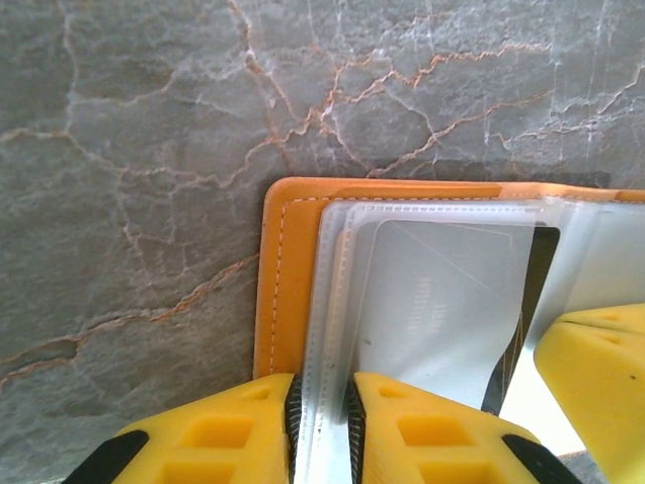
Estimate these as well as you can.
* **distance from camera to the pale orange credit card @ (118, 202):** pale orange credit card not found
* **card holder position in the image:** (286, 304)
